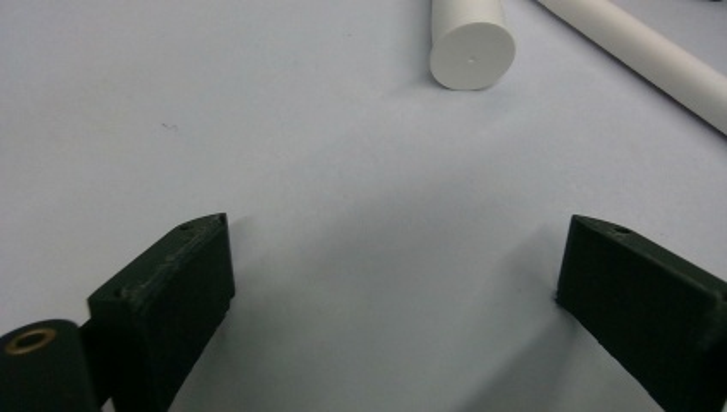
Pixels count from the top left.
closer one (the spot at (117,277), the spot at (705,172)):
the spot at (117,277)
depth at the long stick at (660,67):
12.5 cm
the spot at (525,217) camera distance:
10.9 cm
the spot at (654,189) depth estimate:
11.2 cm
